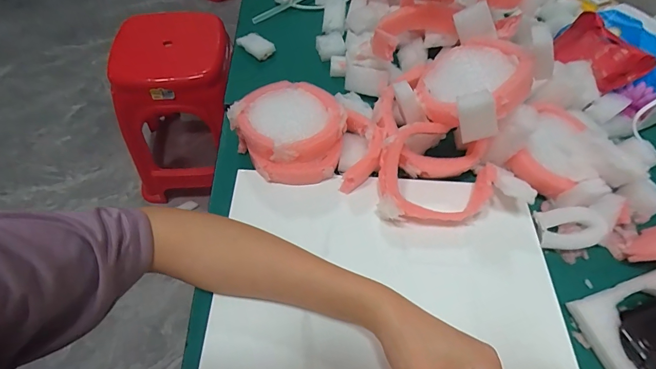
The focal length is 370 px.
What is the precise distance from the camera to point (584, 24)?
0.46m

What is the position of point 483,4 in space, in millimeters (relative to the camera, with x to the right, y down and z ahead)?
(154, -180, 377)

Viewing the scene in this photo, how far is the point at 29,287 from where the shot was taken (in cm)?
21.9

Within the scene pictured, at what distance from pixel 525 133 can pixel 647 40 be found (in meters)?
0.23

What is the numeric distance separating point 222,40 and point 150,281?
72.8cm

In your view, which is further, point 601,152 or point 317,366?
point 601,152

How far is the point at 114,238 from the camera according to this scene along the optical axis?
27.1 centimetres

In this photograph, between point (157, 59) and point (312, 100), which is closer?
point (312, 100)

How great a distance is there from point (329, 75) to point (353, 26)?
0.07 metres

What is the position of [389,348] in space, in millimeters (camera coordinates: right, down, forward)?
(41, 111, 260)

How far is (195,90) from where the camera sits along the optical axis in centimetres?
87.8

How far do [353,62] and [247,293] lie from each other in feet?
0.98

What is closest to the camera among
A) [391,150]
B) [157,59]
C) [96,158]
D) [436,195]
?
[391,150]

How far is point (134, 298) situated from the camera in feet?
3.32

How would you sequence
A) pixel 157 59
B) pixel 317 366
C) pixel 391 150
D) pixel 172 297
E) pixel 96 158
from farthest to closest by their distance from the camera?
pixel 96 158 > pixel 172 297 > pixel 157 59 > pixel 391 150 > pixel 317 366

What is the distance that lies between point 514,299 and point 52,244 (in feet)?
1.18

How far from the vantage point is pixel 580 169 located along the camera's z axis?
1.253 ft

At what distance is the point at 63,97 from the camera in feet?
4.42

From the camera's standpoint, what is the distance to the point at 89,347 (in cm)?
94.5

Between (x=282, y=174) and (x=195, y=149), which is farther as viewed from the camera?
(x=195, y=149)

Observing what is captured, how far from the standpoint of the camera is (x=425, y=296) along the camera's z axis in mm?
337

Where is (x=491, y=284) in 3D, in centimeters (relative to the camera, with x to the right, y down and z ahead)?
(14.2, 8.7, 33.9)

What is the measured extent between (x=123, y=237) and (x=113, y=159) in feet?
3.56
